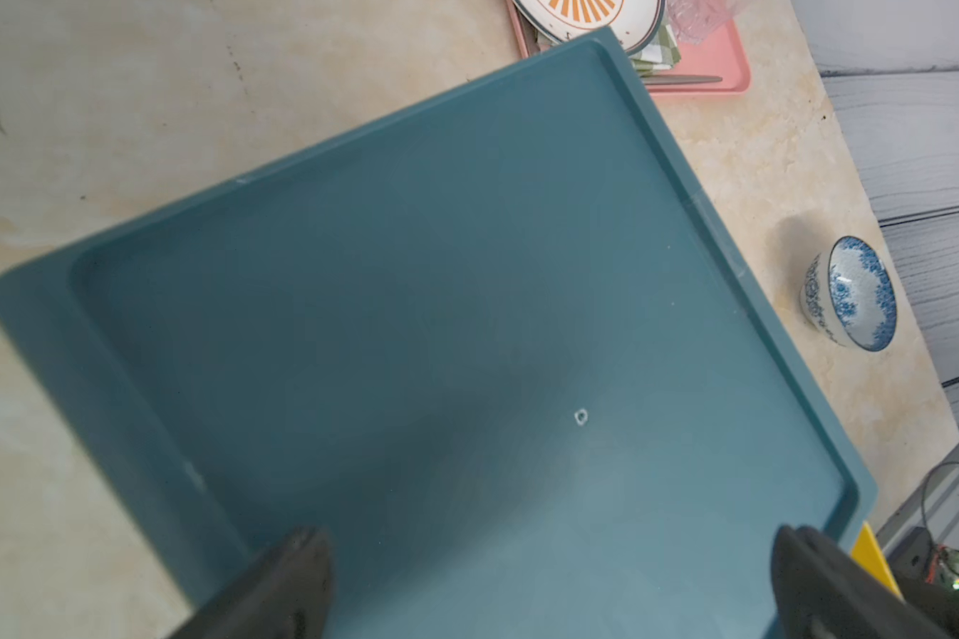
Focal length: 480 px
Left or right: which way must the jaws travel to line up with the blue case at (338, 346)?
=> Left.
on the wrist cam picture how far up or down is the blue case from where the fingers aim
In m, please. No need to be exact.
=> Up by 0.02 m.
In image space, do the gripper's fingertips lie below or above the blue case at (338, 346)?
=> Below.
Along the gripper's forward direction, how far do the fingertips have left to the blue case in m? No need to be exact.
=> 0.03 m.
